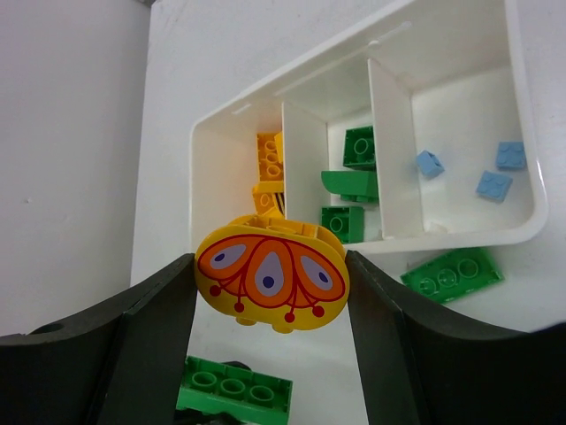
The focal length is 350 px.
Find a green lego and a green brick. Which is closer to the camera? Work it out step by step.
Green lego: at (464, 270), depth ≈ 23.7 cm
Green brick: at (342, 220), depth ≈ 29.3 cm
Depths: 23.7 < 29.3
Answer: green lego
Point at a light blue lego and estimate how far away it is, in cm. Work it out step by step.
Position in the image: (493, 185)
Opposite edges: (489, 199), (499, 173)
Size in the image = √((499 - 489)² + (199 - 173)²) = 28 px
Actual size ≈ 1.7 cm
Depth = focal length × actual size / size in the image = 350 × 1.7 / 28 = 21.2 cm
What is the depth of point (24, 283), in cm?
60.3
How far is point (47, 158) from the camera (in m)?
0.627
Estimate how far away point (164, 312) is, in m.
0.104
